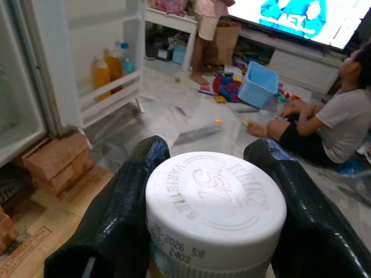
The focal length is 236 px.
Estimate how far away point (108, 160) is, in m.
1.091
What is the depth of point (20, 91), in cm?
70.5
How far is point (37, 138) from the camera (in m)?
0.819
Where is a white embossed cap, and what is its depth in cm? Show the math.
Location: (216, 202)
Edges: (146, 214), (286, 214)
Size in pixels = 286 − 146 = 140 px
Actual size ≈ 3.5 cm
Depth = focal length × actual size / size in pixels = 236 × 3.5 / 140 = 5.9 cm
